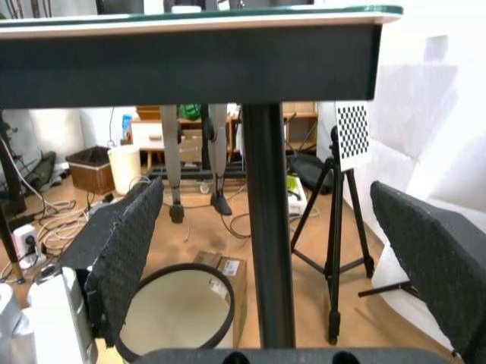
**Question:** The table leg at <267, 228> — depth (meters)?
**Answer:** ~0.281 m

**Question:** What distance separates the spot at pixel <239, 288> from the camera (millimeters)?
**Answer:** ~893 mm

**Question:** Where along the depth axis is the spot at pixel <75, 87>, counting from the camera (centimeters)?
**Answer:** ~19.5 cm

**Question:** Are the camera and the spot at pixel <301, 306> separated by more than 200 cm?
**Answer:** no

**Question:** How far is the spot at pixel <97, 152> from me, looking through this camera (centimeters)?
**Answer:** ~225.2 cm

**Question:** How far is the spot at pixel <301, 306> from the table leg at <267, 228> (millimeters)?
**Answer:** ~927 mm

